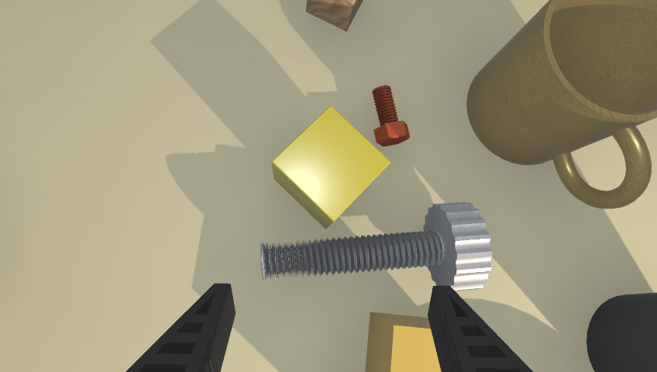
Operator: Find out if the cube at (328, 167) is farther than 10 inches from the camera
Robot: no
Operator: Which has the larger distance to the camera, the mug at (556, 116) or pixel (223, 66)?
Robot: pixel (223, 66)
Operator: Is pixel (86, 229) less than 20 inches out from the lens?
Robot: yes
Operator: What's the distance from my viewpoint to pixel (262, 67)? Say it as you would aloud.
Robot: ten inches
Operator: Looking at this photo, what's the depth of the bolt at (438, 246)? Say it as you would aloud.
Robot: eight inches
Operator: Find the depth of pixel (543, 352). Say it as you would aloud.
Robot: nine inches
